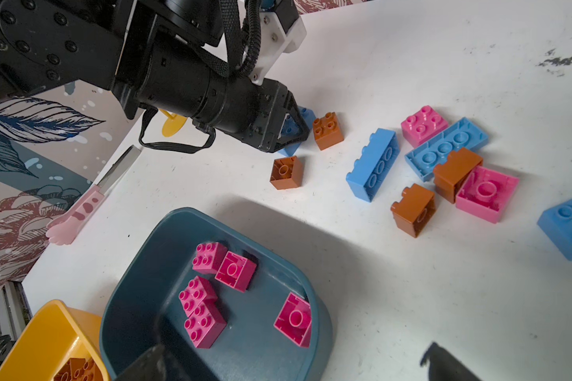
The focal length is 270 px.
Gust hitting the long blue brick at pixel 380,153 on its outward-facing side: would it move right or left in the photo? Answer: left
Which direction, right or left, is a sideways-moving arm going if it passes over the brown square four-stud plastic brick at pixel 286,178 before the blue lego at pixel 464,135? Answer: right
In image coordinates where x increases rightward, what sign, negative or positive, does the horizontal displacement from the long blue brick at pixel 380,153 to the brown square four-stud plastic brick at pixel 286,178 have? Answer: negative
If this photo were flipped top-to-bottom, on which side would the blue lego at pixel 464,135 appear, left or right? Answer: right
